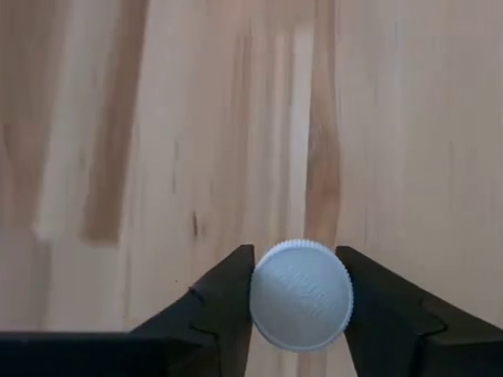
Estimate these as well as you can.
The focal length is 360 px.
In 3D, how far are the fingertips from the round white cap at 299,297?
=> 2.2 cm
